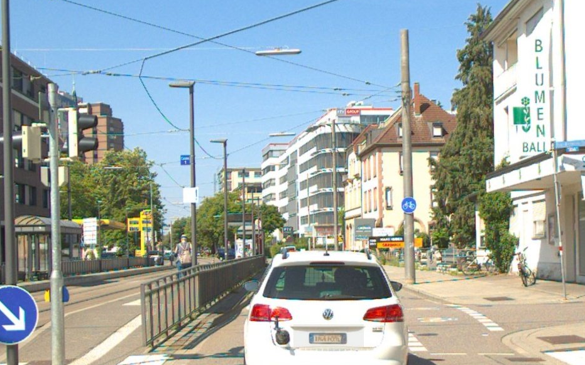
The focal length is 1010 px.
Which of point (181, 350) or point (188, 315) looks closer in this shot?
point (181, 350)

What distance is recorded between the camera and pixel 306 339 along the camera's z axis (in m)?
9.71

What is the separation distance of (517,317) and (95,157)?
9.94 m

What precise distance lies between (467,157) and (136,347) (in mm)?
50468

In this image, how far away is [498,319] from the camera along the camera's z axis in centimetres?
1896

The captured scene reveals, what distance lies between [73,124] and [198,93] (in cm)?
906

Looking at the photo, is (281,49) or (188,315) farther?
(281,49)

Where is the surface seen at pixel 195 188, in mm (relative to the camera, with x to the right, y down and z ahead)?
(-2065, 122, 21679)

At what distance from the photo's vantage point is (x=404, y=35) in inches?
1543

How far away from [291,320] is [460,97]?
57.6 metres

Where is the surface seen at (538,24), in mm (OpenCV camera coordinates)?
(8474, -5184, 35114)

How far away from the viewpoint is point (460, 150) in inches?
2558

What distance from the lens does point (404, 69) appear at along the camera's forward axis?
3853 centimetres

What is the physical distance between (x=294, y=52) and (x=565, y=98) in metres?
10.4

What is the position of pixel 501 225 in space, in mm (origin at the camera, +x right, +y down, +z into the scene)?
(8755, 1706, 42294)

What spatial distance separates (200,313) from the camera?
2076 centimetres

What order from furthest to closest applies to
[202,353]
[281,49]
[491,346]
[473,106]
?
[473,106] > [281,49] > [491,346] > [202,353]

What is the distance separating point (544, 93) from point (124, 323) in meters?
20.9

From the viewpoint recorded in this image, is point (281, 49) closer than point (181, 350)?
No

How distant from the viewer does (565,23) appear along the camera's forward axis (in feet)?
113

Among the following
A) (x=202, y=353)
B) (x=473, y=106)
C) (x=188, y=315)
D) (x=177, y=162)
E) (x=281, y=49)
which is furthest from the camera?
(x=473, y=106)

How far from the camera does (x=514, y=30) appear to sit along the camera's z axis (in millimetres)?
40504

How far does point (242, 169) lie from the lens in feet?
146
